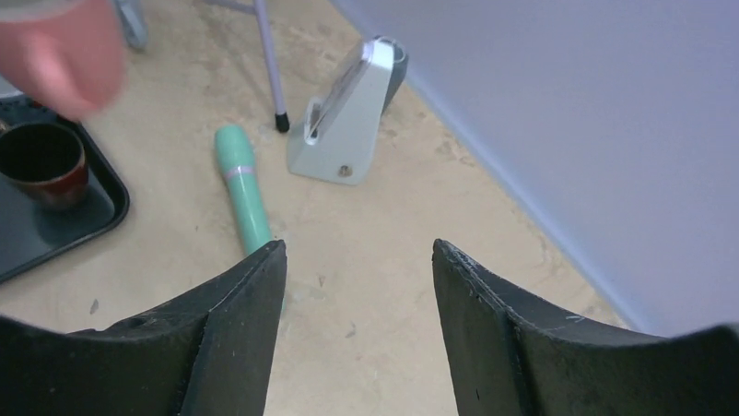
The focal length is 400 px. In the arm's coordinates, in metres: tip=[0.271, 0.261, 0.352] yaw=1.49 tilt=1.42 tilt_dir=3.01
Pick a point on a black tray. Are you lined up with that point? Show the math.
Black tray: pixel (17, 235)
Spot straight below the gripper: (246, 398)
Offset right in the picture ≈ -0.249 m
Offset up in the picture ≈ 0.132 m
Picture right, in the arm's axes = (cos(yaw), sin(yaw)) = (cos(1.49), sin(1.49)) = (0.081, 0.997)
Picture up, in the arm's axes = (-sin(yaw), cos(yaw)) = (-0.997, 0.081)
Move = offset right × picture right + offset up × picture up = -0.249 × (0.081, 0.997) + 0.132 × (-0.997, 0.081) = (-0.152, -0.238) m
Target = tip + move = (0.271, 0.261) + (-0.152, -0.238) = (0.119, 0.023) m
Length of the move = √((-0.152)² + (-0.238)²) = 0.282 m
Lined up (within 0.02 m)? 0.282 ≥ 0.02, so no
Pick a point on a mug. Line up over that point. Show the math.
Mug: pixel (46, 40)
Spot straight below the gripper: (246, 398)
Offset right in the picture ≈ -0.164 m
Offset up in the picture ≈ 0.134 m
Picture right, in the arm's axes = (cos(yaw), sin(yaw)) = (cos(1.49), sin(1.49)) = (0.081, 0.997)
Picture up, in the arm's axes = (-sin(yaw), cos(yaw)) = (-0.997, 0.081)
Move = offset right × picture right + offset up × picture up = -0.164 × (0.081, 0.997) + 0.134 × (-0.997, 0.081) = (-0.147, -0.153) m
Target = tip + move = (0.271, 0.261) + (-0.147, -0.153) = (0.124, 0.108) m
Length of the move = √((-0.147)² + (-0.153)²) = 0.212 m
Lined up before the move (within 0.02 m)? 0.212 ≥ 0.02, so no
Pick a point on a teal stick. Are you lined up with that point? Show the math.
Teal stick: pixel (231, 141)
Spot straight below the gripper: (246, 398)
Offset right in the picture ≈ -0.069 m
Offset up in the picture ≈ 0.269 m
Picture right, in the arm's axes = (cos(yaw), sin(yaw)) = (cos(1.49), sin(1.49)) = (0.081, 0.997)
Picture up, in the arm's axes = (-sin(yaw), cos(yaw)) = (-0.997, 0.081)
Move = offset right × picture right + offset up × picture up = -0.069 × (0.081, 0.997) + 0.269 × (-0.997, 0.081) = (-0.274, -0.047) m
Target = tip + move = (0.271, 0.261) + (-0.274, -0.047) = (-0.003, 0.214) m
Length of the move = √((-0.274)² + (-0.047)²) = 0.278 m
Lined up (within 0.02 m)? 0.278 ≥ 0.02, so no
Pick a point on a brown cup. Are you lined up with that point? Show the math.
Brown cup: pixel (38, 155)
Spot straight below the gripper: (246, 398)
Offset right in the picture ≈ -0.241 m
Offset up in the picture ≈ 0.193 m
Picture right, in the arm's axes = (cos(yaw), sin(yaw)) = (cos(1.49), sin(1.49)) = (0.081, 0.997)
Picture up, in the arm's axes = (-sin(yaw), cos(yaw)) = (-0.997, 0.081)
Move = offset right × picture right + offset up × picture up = -0.241 × (0.081, 0.997) + 0.193 × (-0.997, 0.081) = (-0.212, -0.225) m
Target = tip + move = (0.271, 0.261) + (-0.212, -0.225) = (0.059, 0.036) m
Length of the move = √((-0.212)² + (-0.225)²) = 0.309 m
Lined up (within 0.02 m)? 0.309 ≥ 0.02, so no
